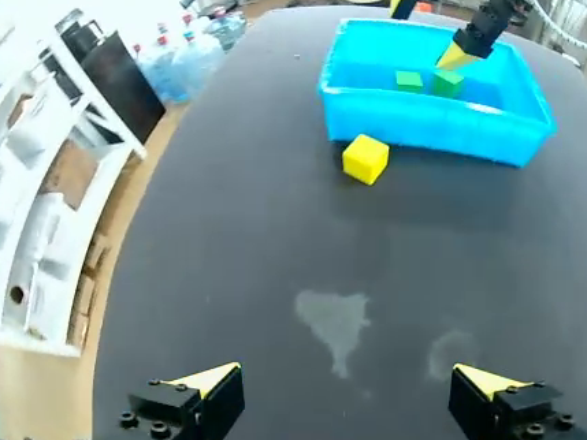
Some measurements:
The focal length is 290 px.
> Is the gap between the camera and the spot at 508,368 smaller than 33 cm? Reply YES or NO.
YES.
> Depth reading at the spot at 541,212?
From the viewpoint of this photo, the spot at 541,212 is 21.4 cm away.
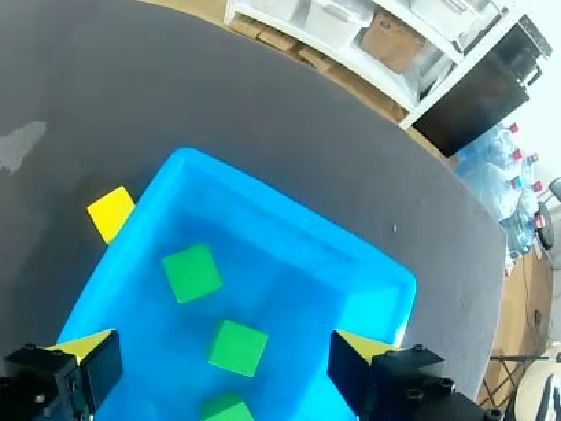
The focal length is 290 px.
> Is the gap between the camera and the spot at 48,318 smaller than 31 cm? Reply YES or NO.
YES.
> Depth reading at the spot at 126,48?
From the viewpoint of this photo, the spot at 126,48 is 25.1 cm away.
